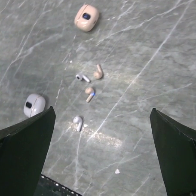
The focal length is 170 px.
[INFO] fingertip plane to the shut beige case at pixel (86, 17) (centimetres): 26
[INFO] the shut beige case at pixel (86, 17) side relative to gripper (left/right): left
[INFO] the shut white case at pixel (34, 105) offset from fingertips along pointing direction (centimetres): 13
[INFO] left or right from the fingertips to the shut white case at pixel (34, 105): left
